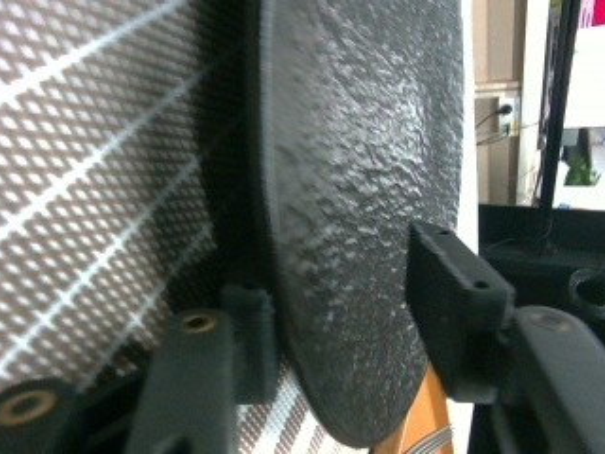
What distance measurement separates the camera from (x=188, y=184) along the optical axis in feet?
0.265

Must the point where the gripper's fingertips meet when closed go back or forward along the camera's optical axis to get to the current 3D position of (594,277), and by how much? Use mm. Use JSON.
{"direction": "forward", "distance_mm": 1202}

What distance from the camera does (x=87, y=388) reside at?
0.059m

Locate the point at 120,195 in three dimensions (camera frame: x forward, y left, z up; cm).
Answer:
(6.7, 2.9, 0.5)

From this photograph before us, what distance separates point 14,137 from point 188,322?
0.035m

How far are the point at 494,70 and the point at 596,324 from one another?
989 millimetres

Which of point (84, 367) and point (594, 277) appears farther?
point (594, 277)

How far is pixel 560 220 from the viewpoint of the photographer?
55.10 inches

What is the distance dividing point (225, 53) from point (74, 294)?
0.056 m

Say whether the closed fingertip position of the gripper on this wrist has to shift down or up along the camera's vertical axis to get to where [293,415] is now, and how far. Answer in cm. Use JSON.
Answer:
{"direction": "down", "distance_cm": 5.4}

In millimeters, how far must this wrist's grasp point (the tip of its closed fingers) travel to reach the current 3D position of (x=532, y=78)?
1694

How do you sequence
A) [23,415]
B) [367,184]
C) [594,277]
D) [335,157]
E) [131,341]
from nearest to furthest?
1. [23,415]
2. [131,341]
3. [335,157]
4. [367,184]
5. [594,277]

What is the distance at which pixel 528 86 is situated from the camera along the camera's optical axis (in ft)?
4.918

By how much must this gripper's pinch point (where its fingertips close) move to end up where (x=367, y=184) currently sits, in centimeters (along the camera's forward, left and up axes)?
(0.6, -0.6, 2.0)

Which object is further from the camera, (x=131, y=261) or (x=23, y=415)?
(x=131, y=261)

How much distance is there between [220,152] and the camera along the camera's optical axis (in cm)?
8.9

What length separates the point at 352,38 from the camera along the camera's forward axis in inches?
4.13

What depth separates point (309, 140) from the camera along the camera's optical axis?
88mm

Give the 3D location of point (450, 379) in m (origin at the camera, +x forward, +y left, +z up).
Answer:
(0.077, -0.028, -0.029)

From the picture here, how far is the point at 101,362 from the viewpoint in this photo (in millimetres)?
63

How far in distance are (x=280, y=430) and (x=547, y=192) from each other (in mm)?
1449

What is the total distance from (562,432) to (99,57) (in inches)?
3.13

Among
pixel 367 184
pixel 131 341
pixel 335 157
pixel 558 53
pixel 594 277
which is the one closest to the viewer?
pixel 131 341

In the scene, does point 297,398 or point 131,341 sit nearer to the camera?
point 131,341

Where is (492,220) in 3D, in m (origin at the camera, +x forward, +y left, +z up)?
(1.445, -0.679, 0.023)

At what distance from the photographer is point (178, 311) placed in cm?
7.0
